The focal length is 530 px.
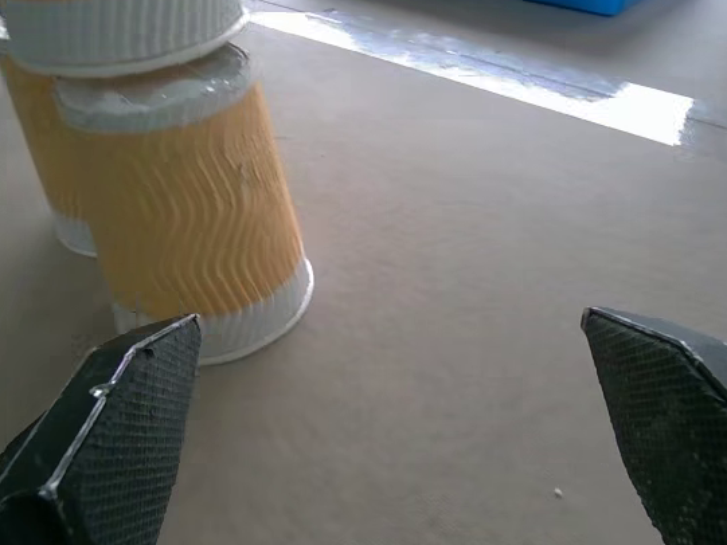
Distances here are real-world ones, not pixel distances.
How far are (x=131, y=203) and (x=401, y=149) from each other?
159mm

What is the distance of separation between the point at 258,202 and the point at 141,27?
0.05m

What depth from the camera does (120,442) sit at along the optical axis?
6.7cm

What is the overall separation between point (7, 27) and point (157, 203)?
5.7cm

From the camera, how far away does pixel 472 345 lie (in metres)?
0.18

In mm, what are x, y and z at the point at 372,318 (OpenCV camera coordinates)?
(3, 16, 188)

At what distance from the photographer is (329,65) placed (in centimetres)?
35.1

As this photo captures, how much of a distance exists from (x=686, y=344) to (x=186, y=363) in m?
0.08

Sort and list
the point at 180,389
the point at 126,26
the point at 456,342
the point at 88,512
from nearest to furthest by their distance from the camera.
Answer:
the point at 88,512
the point at 180,389
the point at 126,26
the point at 456,342

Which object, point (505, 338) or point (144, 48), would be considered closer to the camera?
point (144, 48)

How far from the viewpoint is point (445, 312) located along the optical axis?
0.621 feet

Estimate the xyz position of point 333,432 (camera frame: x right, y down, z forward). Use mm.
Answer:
(-9, 47, 156)

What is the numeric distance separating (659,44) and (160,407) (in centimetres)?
38.2

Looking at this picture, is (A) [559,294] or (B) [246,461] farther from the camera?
(A) [559,294]

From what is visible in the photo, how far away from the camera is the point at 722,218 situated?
21.3cm

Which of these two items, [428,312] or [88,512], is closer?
[88,512]

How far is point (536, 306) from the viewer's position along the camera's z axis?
18.9 cm

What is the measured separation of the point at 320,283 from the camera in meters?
0.20

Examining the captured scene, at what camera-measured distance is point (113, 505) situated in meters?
0.06

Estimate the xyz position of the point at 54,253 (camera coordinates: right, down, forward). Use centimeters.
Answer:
(-13.0, -0.8, 21.8)

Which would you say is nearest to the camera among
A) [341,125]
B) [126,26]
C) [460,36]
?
[126,26]

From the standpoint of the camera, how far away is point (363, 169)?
256 millimetres

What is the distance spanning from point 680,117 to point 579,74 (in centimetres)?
6.8
